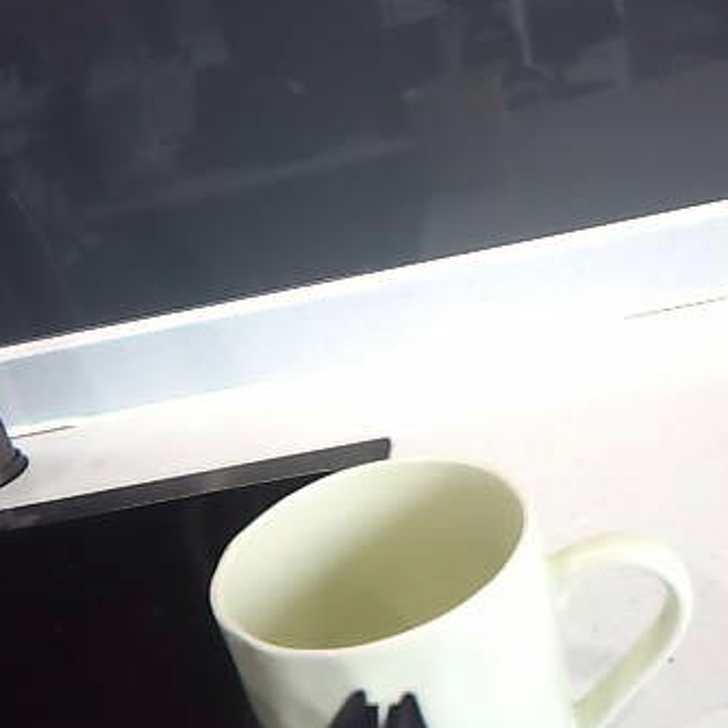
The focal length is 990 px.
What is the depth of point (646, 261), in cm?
58.5
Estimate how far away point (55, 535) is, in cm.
49.6
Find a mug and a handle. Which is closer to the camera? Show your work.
Mug: pixel (396, 576), depth ≈ 30.8 cm
Handle: pixel (620, 548), depth ≈ 26.4 cm
Depths: 26.4 < 30.8
Closer to the camera: handle
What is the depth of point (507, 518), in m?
0.274
